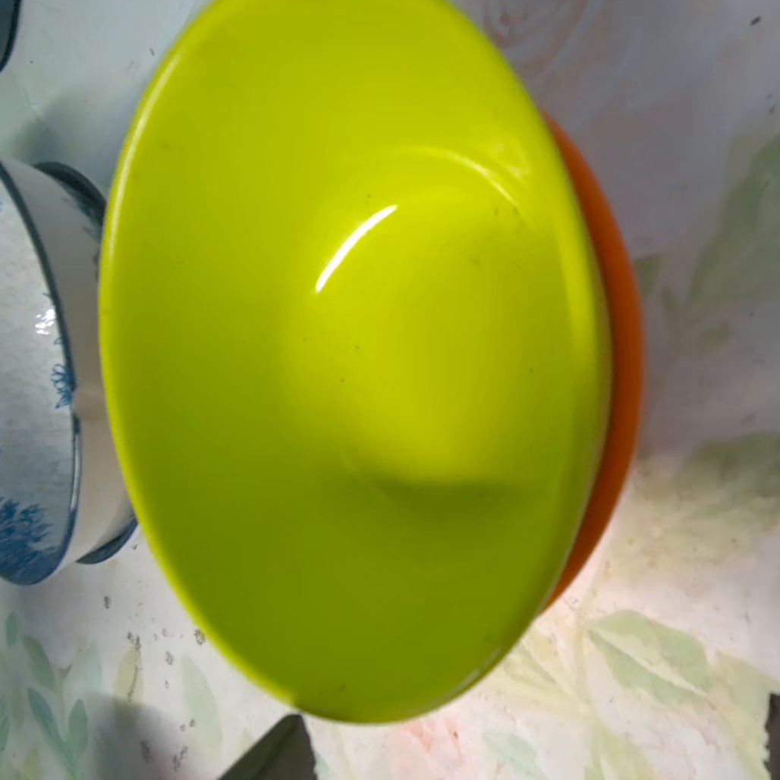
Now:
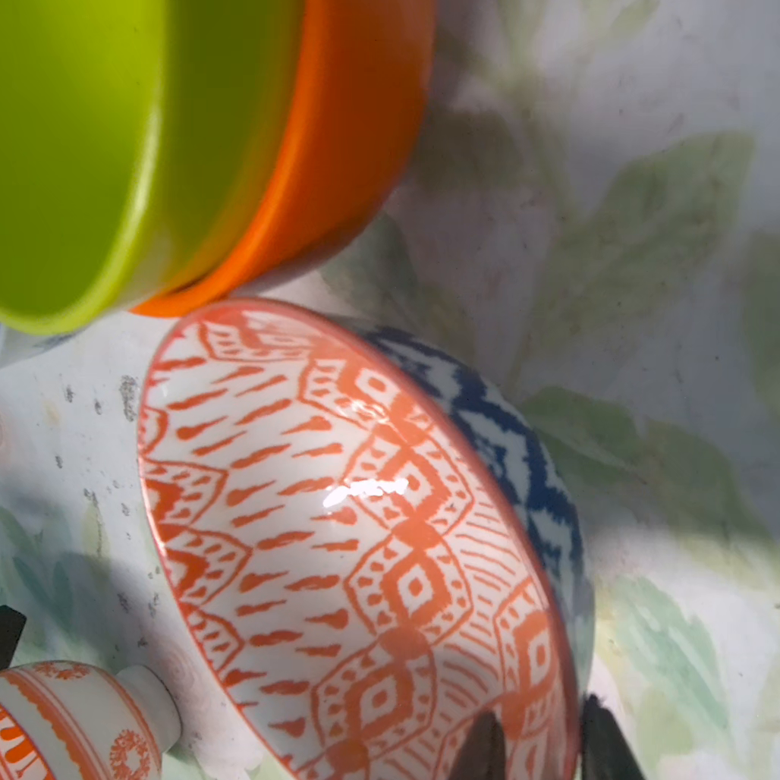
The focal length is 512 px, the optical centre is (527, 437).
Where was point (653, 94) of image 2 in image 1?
[728, 394]
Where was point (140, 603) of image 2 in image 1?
[165, 754]
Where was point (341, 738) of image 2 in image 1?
out of view
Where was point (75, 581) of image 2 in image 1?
[95, 723]
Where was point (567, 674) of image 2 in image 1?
moved
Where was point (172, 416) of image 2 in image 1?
moved
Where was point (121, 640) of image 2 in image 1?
out of view
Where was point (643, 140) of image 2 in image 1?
[718, 426]
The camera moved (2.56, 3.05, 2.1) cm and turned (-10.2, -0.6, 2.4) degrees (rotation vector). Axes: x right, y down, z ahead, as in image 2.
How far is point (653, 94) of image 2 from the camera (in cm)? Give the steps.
Same point in image 1: (728, 394)
Lens distortion: small, but non-square pixels can throw off triangulation
Depth ≈ 10.5 cm
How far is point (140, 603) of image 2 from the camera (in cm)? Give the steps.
Same point in image 1: (165, 754)
Lens distortion: small, but non-square pixels can throw off triangulation
Depth ≈ 27.7 cm
